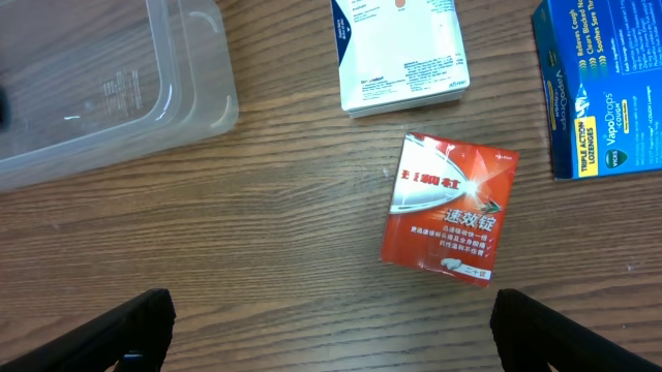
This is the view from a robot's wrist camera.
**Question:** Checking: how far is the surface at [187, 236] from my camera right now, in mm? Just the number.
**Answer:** 293

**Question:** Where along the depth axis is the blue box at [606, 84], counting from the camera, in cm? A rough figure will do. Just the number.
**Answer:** 19

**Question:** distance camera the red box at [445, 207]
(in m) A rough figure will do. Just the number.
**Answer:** 0.21

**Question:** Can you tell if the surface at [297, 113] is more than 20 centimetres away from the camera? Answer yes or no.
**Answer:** yes

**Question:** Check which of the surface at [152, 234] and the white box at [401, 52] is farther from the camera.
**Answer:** surface at [152, 234]

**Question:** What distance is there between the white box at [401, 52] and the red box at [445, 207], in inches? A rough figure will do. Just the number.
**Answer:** 4

